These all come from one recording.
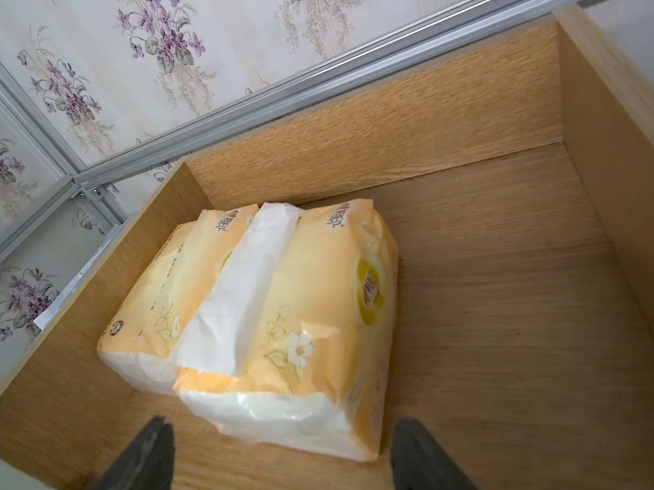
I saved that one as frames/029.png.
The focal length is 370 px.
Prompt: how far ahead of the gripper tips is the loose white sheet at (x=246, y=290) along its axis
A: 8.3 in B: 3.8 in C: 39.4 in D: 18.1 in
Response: B

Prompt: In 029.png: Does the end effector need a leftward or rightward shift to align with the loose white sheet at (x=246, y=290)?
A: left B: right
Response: A

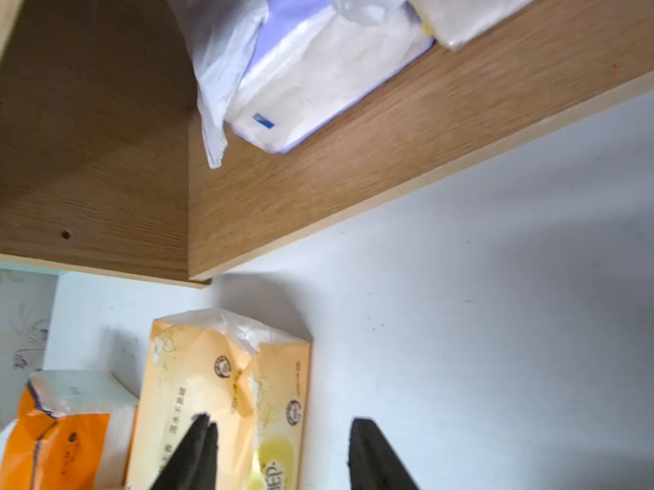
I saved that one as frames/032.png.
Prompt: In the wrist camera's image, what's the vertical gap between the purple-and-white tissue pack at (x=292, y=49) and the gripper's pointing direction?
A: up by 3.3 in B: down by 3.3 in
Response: A

